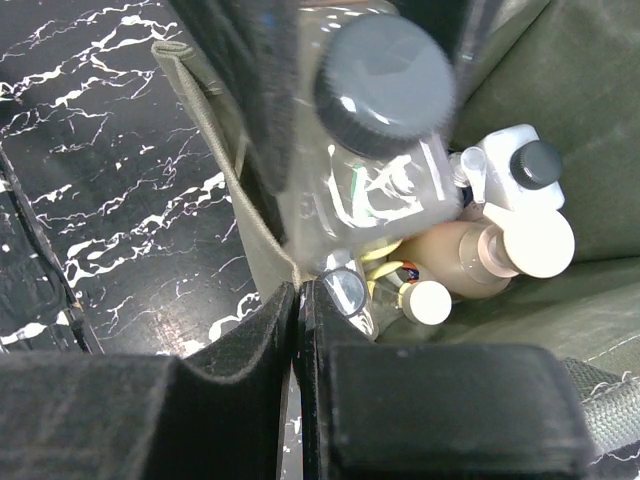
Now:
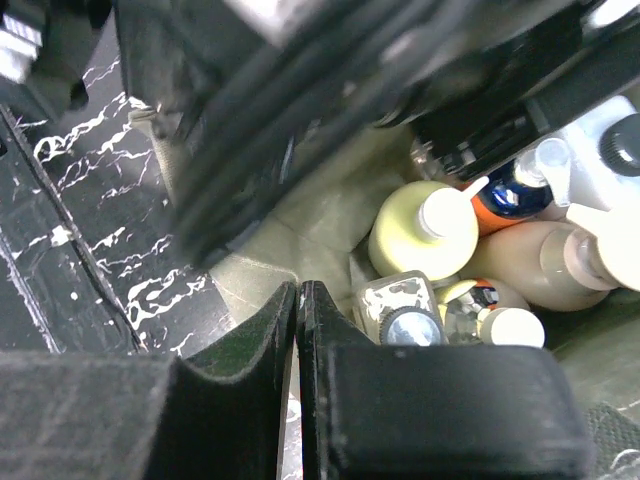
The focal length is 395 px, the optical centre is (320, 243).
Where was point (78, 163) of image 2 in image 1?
[26, 113]
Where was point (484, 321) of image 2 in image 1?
[404, 294]
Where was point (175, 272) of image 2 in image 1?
[121, 235]
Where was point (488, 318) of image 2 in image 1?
[407, 291]
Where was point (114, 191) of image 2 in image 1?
[64, 147]
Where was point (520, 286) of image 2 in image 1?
[439, 272]
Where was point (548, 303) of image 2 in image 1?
[461, 289]
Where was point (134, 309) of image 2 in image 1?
[72, 267]
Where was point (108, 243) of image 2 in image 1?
[51, 198]
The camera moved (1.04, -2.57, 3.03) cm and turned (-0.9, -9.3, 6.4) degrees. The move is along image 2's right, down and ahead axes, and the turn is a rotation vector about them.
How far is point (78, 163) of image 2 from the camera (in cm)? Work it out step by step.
Match in image 1: (26, 113)
Lens distortion: small
Corrected for the turn = (26, 113) rotated by (0.9, 9.3, -6.4) degrees = (103, 147)
Disparity in x = 103 - 78 = 25 px
Pixels from centre = 103 - 320 = -217 px
Depth = (focal length · move right - pixels from centre · move ahead) / disparity = (395 · 1.04 - (-217) · 3.03) / 25 = (410.8 - (-657.51)) / 25 = 1068.31 / 25 = 42.7 cm
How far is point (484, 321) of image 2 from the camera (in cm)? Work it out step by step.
Match in image 1: (404, 294)
Lens distortion: small
Corrected for the turn = (404, 294) rotated by (0.9, 9.3, -6.4) degrees = (479, 276)
Disparity in y = 276 - 321 = -45 px
Pixels from centre = 276 - 243 = 33 px
Depth = (focal length · move down - pixels from centre · move ahead) / disparity = (395 · (-2.57) - 33 · 3.03) / (-45) = (-1015.15 - 99.99) / (-45) = -1115.14 / (-45) = 24.8 cm
